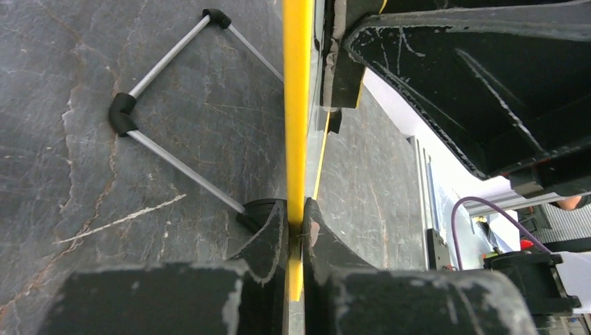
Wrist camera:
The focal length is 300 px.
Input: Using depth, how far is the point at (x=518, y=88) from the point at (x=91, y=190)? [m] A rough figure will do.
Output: 0.19 metres
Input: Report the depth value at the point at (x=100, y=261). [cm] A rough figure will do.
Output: 14 centimetres
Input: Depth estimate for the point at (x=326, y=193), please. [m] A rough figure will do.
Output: 0.31 metres
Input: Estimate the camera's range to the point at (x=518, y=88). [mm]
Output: 100 millimetres
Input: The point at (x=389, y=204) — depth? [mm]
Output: 419 millimetres
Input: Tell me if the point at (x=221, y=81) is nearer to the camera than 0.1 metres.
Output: no
